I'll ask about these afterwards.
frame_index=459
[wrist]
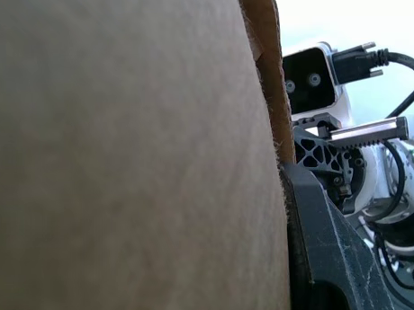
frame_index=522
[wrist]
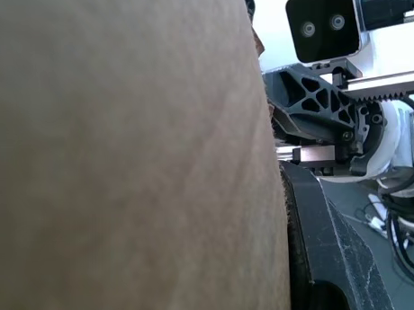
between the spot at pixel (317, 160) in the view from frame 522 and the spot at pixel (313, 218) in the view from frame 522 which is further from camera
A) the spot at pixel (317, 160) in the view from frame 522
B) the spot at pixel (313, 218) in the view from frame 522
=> A
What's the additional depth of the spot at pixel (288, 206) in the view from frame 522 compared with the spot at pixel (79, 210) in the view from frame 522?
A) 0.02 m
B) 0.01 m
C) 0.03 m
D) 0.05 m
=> C
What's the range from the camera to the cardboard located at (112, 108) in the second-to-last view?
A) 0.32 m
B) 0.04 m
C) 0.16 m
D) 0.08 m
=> B
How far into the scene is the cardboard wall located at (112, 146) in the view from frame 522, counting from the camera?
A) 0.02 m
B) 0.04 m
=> B
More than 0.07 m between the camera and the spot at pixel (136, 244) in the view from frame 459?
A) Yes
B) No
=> B
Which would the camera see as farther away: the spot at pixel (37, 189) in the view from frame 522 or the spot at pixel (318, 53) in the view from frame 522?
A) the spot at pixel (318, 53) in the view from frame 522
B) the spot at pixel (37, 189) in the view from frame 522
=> A
